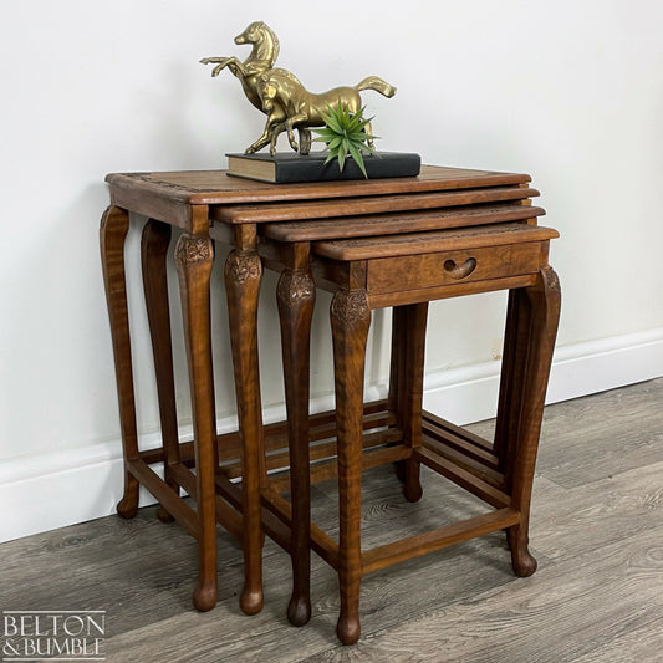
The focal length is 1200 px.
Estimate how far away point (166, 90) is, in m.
1.73
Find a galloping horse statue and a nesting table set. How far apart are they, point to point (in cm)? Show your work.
Galloping horse statue: pixel (287, 91), depth: about 156.6 cm
Nesting table set: pixel (355, 434), depth: about 143.2 cm
Gap in the image plane: about 44.6 cm
Depth gap = 156.6 - 143.2 = 13.4 cm
Total distance = sqrt(gap in the image plane^2 + depth gap^2) = sqrt(44.6^2 + 13.4^2) = 46.6 cm
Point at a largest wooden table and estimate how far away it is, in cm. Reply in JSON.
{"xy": [243, 292], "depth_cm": 144.1}
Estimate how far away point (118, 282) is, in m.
1.70
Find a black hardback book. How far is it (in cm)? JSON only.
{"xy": [319, 167], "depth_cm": 154.9}
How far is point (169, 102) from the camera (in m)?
1.74
